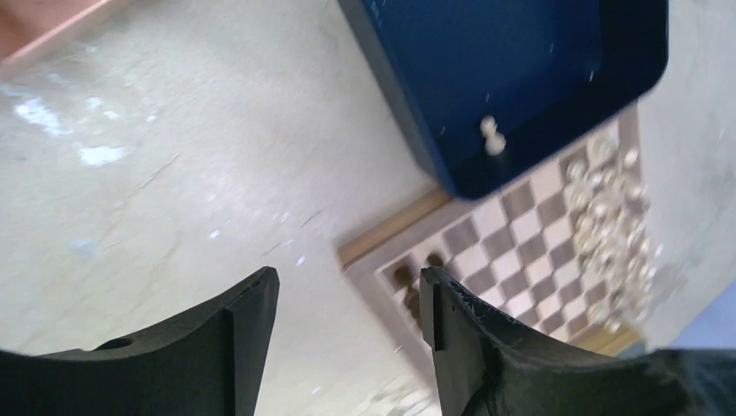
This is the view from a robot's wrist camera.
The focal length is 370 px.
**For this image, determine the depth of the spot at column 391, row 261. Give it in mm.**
around 308 mm

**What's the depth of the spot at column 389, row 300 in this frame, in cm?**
around 32.8 cm

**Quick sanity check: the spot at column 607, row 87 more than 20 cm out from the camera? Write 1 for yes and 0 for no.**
1

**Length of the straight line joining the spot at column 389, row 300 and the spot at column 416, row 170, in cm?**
around 11.6 cm

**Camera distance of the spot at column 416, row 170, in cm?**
around 30.6 cm

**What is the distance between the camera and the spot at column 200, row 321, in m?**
around 0.087 m

